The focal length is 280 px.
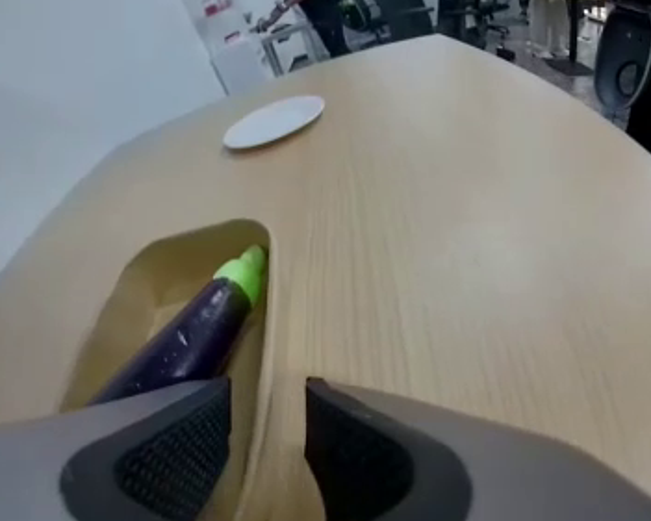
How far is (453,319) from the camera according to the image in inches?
5.40

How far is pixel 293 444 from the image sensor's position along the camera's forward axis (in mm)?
115

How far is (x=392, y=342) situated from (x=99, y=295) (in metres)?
0.27

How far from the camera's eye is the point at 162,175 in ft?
1.25

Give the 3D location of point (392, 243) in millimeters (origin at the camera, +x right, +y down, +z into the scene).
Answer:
(42, -10, 178)

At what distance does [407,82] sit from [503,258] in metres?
0.33

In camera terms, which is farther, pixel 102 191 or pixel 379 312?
pixel 102 191

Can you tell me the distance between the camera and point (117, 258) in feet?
0.85

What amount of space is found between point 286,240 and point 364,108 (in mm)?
232

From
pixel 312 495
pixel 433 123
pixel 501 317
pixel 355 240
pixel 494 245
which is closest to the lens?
pixel 312 495

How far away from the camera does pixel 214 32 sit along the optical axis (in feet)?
4.17

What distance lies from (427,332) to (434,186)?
116 millimetres

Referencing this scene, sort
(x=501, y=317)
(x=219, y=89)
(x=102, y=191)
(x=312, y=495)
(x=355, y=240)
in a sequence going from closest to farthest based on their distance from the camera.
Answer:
(x=312, y=495), (x=501, y=317), (x=355, y=240), (x=102, y=191), (x=219, y=89)

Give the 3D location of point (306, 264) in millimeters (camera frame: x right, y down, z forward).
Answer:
(-12, 3, 185)

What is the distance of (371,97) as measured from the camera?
0.35 meters

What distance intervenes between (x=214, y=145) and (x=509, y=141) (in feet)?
1.27

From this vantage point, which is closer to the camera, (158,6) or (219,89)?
(158,6)

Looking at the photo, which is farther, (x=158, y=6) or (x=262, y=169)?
(x=158, y=6)

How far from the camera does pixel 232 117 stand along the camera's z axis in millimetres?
471

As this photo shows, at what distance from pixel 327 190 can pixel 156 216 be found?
21.4 centimetres

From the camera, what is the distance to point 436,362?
126 mm

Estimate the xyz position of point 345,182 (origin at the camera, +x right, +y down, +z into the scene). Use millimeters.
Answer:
(18, -66, 233)

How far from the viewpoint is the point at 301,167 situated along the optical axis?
27.1cm
